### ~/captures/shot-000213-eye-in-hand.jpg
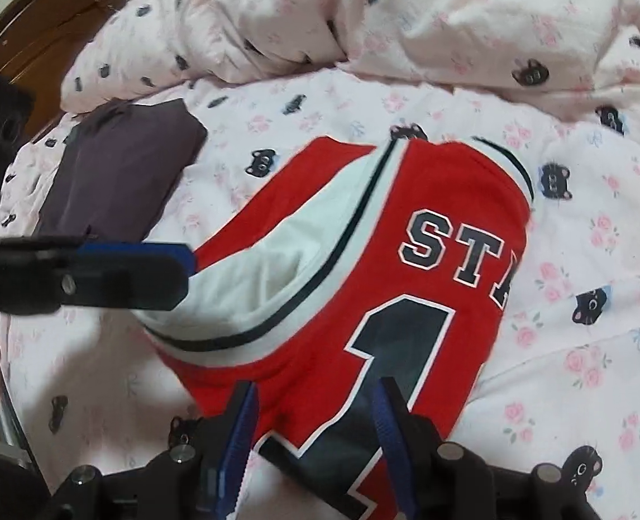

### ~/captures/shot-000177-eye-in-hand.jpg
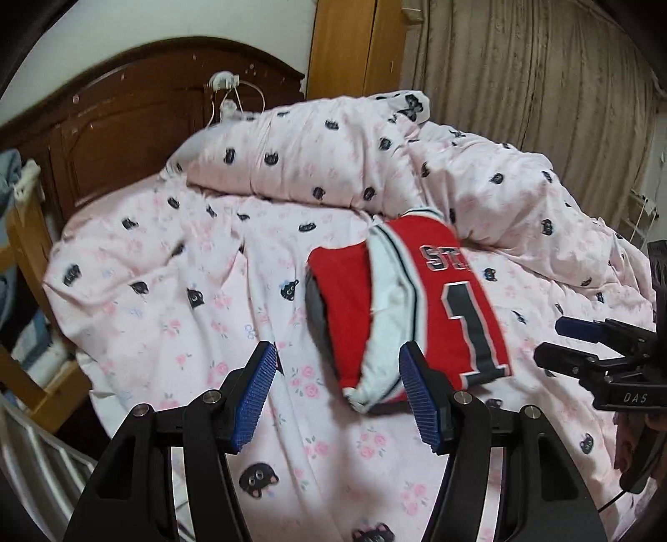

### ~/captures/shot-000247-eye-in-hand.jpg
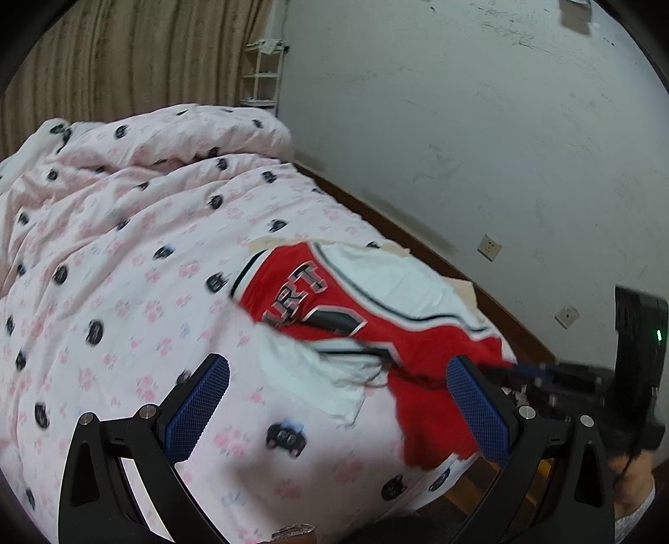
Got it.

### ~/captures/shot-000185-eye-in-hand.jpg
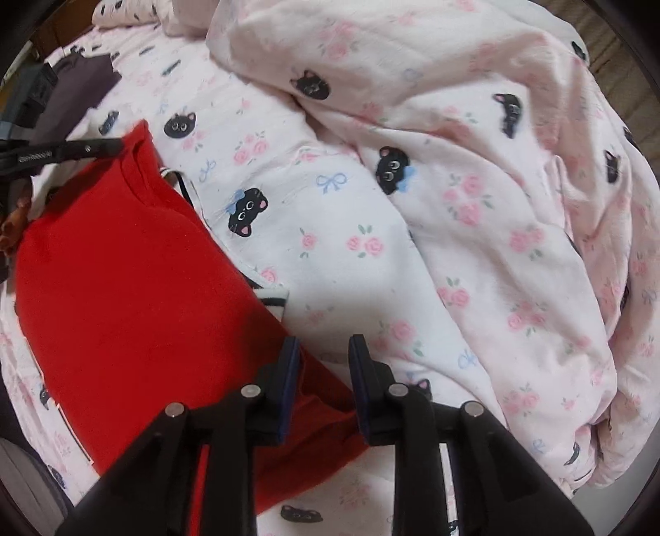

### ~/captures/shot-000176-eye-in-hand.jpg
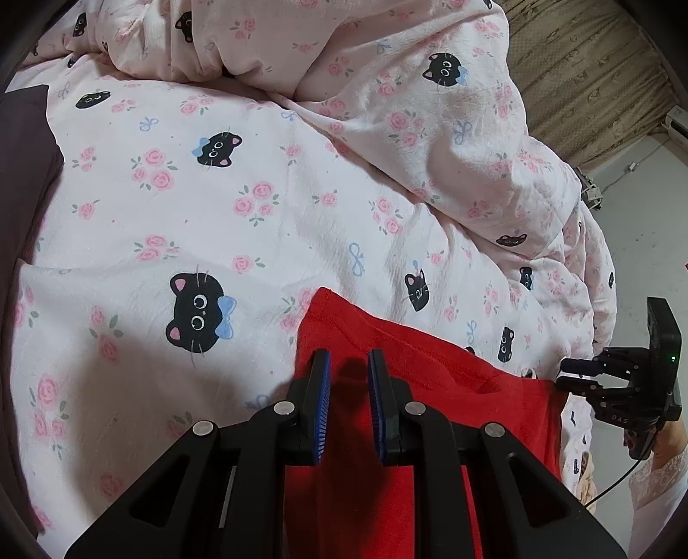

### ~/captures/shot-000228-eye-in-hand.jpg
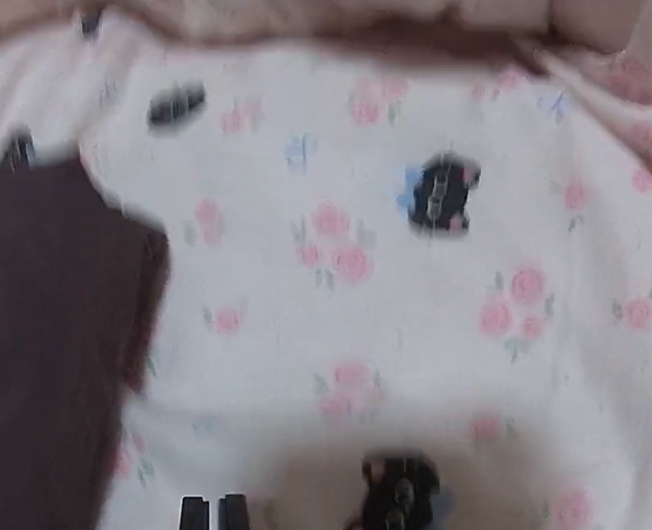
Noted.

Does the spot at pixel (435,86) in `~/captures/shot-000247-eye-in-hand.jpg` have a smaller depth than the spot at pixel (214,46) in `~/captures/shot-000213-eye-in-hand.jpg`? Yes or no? No
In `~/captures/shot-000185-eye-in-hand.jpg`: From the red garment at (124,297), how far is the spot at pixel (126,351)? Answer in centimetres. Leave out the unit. 3.8
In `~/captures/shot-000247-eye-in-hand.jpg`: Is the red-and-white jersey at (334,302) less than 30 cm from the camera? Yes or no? Yes
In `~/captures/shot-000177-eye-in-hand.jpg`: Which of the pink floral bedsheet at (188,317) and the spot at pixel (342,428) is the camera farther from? pink floral bedsheet at (188,317)
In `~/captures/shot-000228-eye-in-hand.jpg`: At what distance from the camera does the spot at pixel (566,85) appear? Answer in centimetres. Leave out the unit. 17.3
